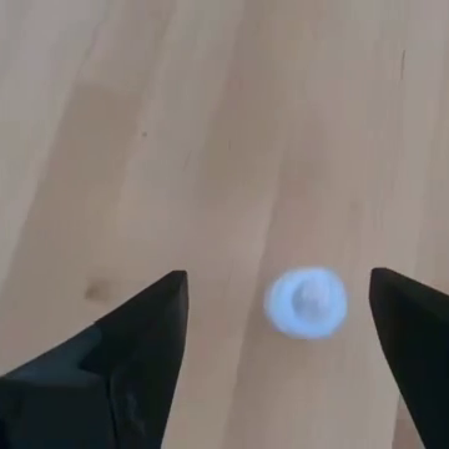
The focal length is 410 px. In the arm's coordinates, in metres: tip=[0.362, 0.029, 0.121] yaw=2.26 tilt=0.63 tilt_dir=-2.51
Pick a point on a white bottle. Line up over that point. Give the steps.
White bottle: pixel (314, 286)
Spot straight below the gripper: (253, 316)
Gap right in the image ≈ 0.036 m
Gap up in the image ≈ 0.018 m
Image right, in the arm's axes = (cos(yaw), sin(yaw)) = (cos(2.26), sin(2.26)) = (-0.636, 0.772)
Image up, in the arm's axes = (-sin(yaw), cos(yaw)) = (-0.772, -0.636)
Move = gap right · image right + gap up · image up = 0.036 · (-0.636, 0.772) + 0.018 · (-0.772, -0.636) = (-0.037, 0.016) m
Target = tip + move = (0.362, 0.029) + (-0.037, 0.016) = (0.325, 0.045) m
Distance to move = √((-0.037)² + 0.016²) = 0.040 m
Already lined up (within 0.02 m)? 0.040 ≥ 0.02, so no
